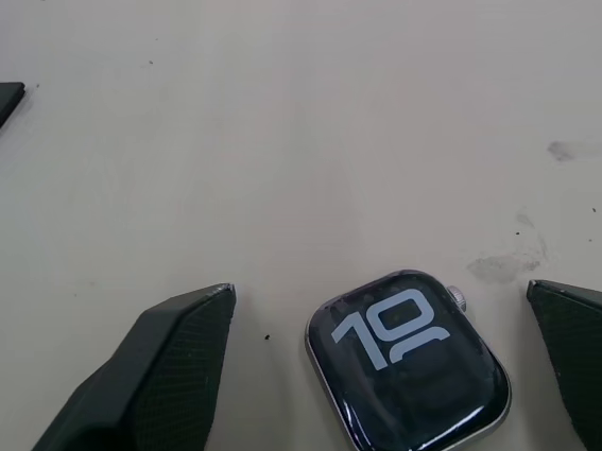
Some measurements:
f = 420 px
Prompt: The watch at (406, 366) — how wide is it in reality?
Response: about 3.4 cm

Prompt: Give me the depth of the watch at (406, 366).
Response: about 8.7 cm

